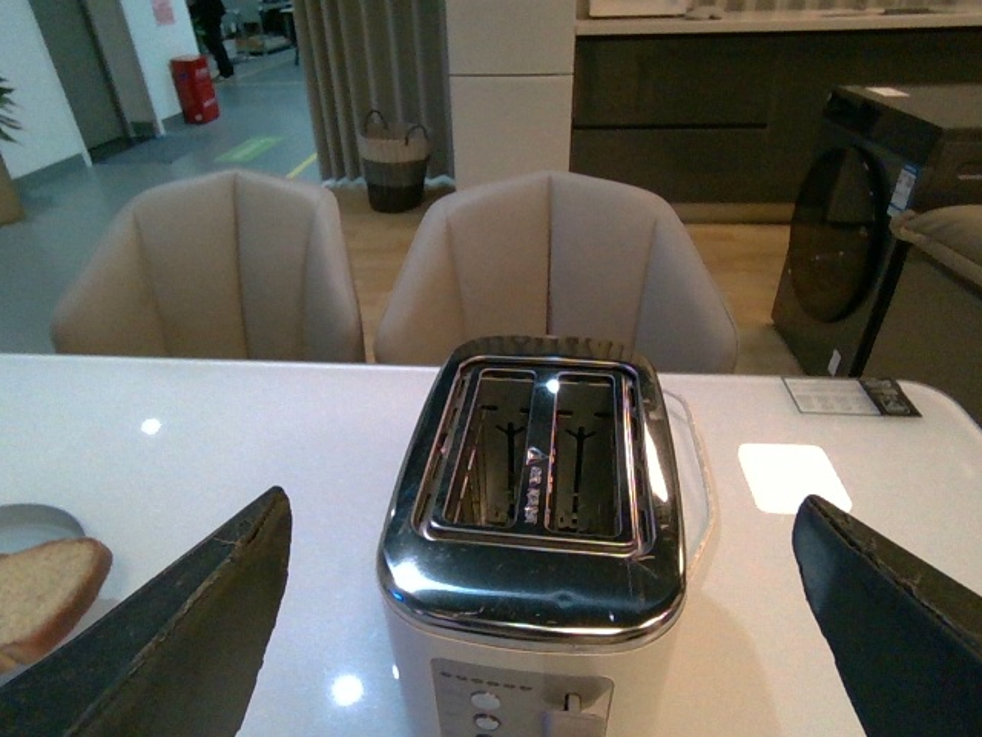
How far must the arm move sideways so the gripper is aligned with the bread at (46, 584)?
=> 30 cm left
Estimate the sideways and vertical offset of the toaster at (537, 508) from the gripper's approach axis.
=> 2 cm right / 15 cm down
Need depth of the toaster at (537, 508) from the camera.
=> 32 cm
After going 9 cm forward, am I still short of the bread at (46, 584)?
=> Yes
